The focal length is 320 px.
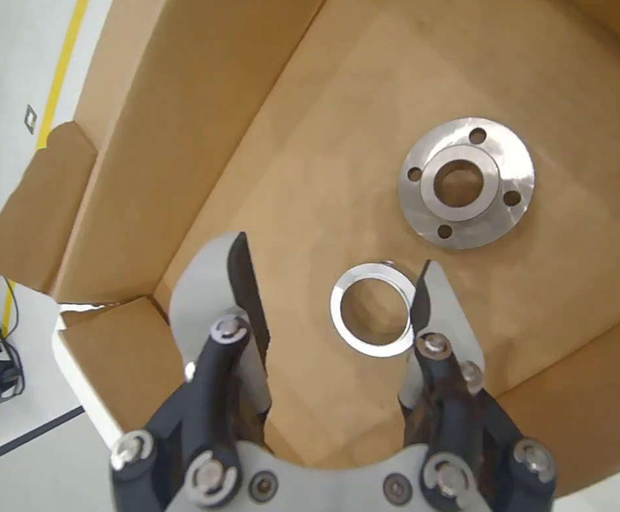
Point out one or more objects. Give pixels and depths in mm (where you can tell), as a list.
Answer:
- round metal flange [499,146]: 125 mm
- plain metal ring [371,347]

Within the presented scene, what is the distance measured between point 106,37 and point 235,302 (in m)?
0.380

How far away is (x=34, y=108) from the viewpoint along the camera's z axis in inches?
68.21

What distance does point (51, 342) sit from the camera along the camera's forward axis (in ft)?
7.082

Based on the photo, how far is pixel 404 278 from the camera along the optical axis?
0.149 m

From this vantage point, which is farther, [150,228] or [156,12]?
[150,228]

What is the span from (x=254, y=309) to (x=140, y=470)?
0.171 ft

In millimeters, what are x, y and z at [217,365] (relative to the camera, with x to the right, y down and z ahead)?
(-24, 28, 82)

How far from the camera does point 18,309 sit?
237.7cm

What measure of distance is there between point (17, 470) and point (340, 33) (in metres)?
0.733

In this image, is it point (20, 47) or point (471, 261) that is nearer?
point (471, 261)

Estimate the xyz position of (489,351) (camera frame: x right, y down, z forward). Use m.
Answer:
(0.085, 0.045, 0.143)

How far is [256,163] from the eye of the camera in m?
0.197

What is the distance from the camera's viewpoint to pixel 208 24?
0.145 metres

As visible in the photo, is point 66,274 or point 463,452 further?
point 66,274

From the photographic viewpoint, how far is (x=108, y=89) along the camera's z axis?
13.34 inches

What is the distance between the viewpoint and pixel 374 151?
0.518ft

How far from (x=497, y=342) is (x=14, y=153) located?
2.709 metres
